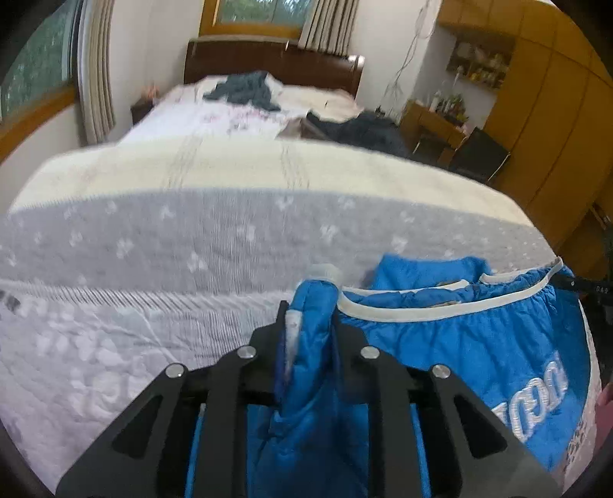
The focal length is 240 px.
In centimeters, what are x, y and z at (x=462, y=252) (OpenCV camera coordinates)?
(21.8, 0.0, 28.4)

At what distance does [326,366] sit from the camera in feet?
0.345

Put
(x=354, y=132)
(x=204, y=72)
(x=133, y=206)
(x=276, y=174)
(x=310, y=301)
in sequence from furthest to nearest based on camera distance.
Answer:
1. (x=204, y=72)
2. (x=354, y=132)
3. (x=276, y=174)
4. (x=133, y=206)
5. (x=310, y=301)

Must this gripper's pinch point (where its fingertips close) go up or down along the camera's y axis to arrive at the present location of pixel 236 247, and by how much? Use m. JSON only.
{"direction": "up", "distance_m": 0.039}

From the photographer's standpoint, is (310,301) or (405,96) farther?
(405,96)

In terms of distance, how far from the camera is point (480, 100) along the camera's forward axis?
5.607ft

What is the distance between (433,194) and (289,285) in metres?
0.339

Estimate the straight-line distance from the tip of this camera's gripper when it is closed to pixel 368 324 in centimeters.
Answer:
4.5

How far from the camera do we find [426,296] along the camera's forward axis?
17.4 cm

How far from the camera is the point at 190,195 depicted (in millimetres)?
248

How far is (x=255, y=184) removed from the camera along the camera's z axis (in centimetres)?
28.5

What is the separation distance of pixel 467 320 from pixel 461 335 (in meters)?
0.018

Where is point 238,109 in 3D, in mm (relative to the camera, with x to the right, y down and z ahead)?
(-488, -996, 1375)

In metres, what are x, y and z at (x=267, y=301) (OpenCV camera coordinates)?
(-0.033, 0.039, 0.186)

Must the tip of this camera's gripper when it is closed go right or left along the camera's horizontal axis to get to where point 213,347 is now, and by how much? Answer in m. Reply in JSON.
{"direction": "left", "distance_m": 0.069}

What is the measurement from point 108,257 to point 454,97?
331.8 cm

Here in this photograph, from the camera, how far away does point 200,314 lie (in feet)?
0.536

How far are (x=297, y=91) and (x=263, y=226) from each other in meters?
2.080

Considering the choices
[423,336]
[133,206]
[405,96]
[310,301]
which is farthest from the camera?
[405,96]

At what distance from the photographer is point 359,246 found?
0.812 feet

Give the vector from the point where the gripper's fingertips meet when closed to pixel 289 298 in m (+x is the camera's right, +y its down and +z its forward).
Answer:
(-0.015, 0.003, 0.060)

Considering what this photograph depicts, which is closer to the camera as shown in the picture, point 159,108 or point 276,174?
point 276,174

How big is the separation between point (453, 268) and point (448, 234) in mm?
88

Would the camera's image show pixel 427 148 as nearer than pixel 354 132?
No

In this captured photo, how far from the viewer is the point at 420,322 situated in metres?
0.154

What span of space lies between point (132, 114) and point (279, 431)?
2576 millimetres

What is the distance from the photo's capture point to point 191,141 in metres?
0.343
